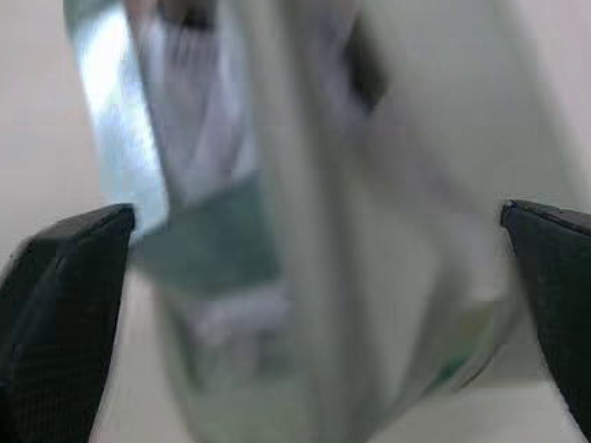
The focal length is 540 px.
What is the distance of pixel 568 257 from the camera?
0.274 ft

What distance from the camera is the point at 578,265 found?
0.08 m

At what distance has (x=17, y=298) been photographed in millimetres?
63

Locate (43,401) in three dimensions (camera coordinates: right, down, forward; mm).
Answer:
(-29, 21, 62)

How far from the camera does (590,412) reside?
0.08 m

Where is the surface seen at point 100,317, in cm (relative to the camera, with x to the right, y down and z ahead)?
(-2.9, 1.4, 8.0)

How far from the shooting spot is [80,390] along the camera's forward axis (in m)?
0.07

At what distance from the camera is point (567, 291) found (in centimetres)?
8.4

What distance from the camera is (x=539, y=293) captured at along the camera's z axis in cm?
9.3

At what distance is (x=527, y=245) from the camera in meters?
0.10

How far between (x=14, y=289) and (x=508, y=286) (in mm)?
88

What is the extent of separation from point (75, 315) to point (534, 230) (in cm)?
7.4

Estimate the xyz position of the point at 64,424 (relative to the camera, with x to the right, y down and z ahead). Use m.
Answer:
(-0.029, 0.025, 0.067)

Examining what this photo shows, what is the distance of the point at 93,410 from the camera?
0.08 m
